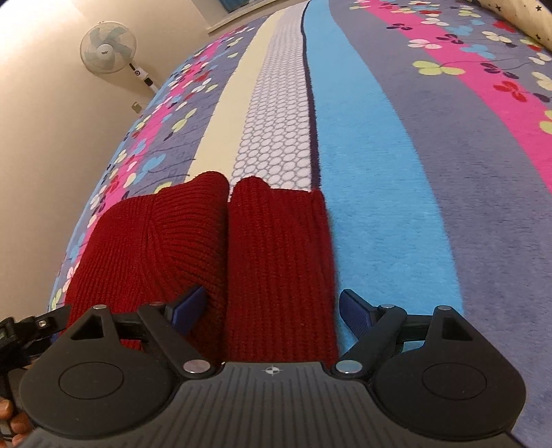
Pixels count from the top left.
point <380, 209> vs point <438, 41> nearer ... point <380, 209>
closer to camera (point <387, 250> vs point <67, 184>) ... point <387, 250>
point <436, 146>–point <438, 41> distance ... 0.330 m
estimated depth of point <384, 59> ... 0.323 m
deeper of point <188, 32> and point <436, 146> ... point <188, 32>
